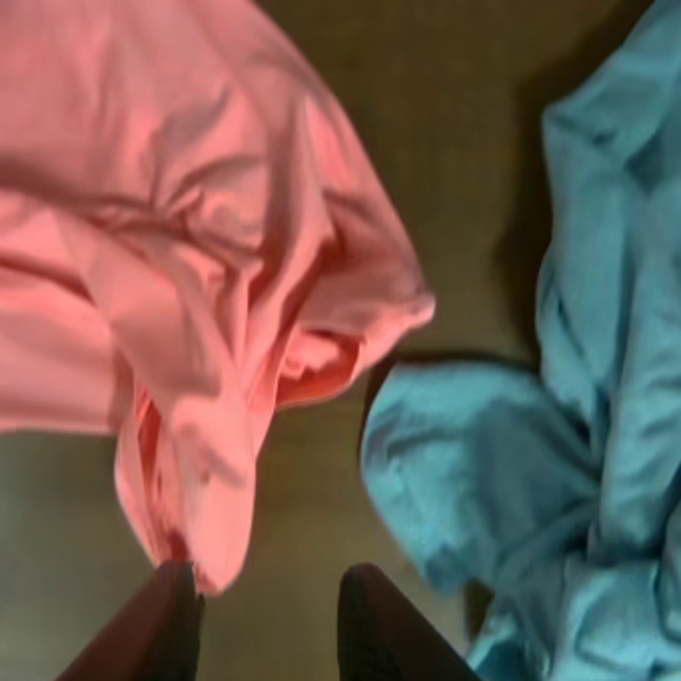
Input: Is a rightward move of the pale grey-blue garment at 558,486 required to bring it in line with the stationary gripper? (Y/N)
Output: N.
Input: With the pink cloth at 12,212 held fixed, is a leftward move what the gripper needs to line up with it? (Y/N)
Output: Y.
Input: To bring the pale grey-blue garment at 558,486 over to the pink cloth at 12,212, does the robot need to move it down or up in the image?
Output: Up.
